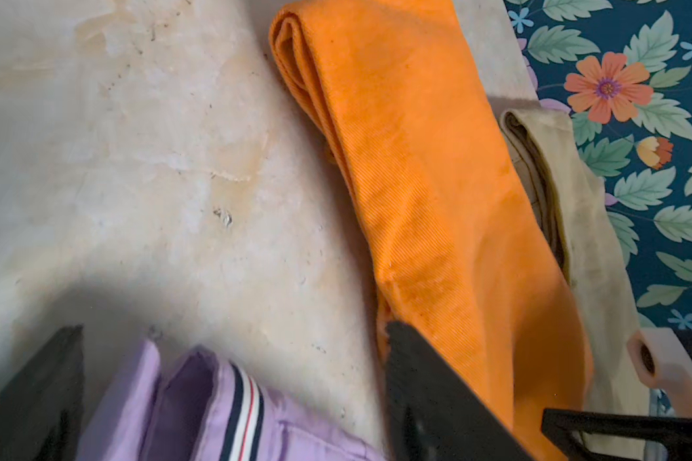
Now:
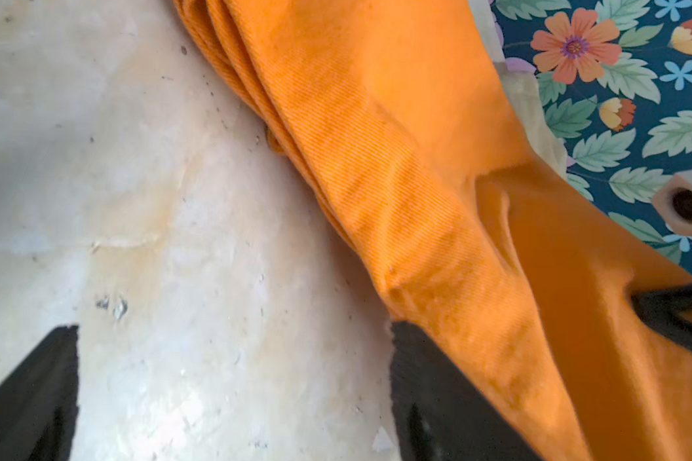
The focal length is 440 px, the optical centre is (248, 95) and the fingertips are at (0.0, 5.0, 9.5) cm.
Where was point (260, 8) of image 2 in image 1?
[331, 50]
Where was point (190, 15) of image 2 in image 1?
[279, 50]
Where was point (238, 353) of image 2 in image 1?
[304, 276]
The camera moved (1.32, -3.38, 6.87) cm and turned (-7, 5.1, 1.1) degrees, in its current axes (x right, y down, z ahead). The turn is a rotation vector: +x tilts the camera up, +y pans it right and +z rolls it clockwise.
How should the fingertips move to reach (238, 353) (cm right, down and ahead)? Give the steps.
Match in image 1: (304, 276)
Lens distortion: small
Corrected for the turn = (304, 276) rotated by (7, -5.1, -1.1) degrees = (266, 214)
Parallax in y = 214 - 353 = -139 px
Pixels from centre = 214 - 95 = 119 px
Depth = (focal length * move down - pixels from centre * move ahead) / parallax = (440 * (-3.38) - 119 * 6.87) / (-139) = (-1487.2 - 817.53) / (-139) = -2304.73 / (-139) = 16.6 cm
Right of the camera ≈ -0.4 cm
Down from the camera ≈ 9.1 cm
From the fingertips = (right, down, depth) - fingertips = (-0.4, 9.1, 16.6) - (0.0, 5.0, 9.5) = (-0.4, 4.1, 7.1) cm
Is that point where the fingertips would close? no
